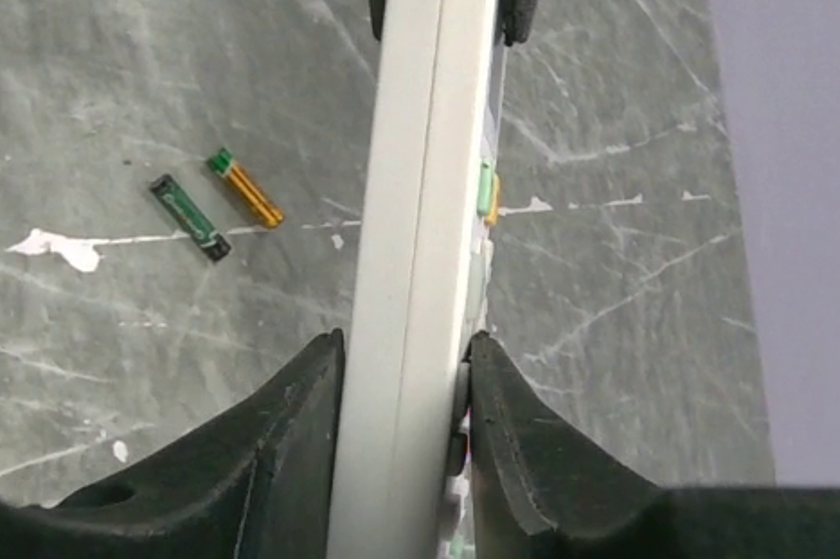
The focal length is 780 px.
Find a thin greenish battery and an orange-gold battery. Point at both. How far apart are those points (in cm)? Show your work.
Thin greenish battery: pixel (168, 187), depth ≈ 32.9 cm
Orange-gold battery: pixel (220, 160), depth ≈ 34.7 cm
Difference in the image plane ≈ 2.2 cm
Depth difference = 34.7 - 32.9 = 1.8 cm
Straight-line distance = √(difference in the image plane² + depth difference²) = √(2.2² + 1.8²) = 2.8 cm
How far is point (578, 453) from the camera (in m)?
0.088
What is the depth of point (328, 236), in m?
0.391
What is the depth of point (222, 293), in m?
0.348
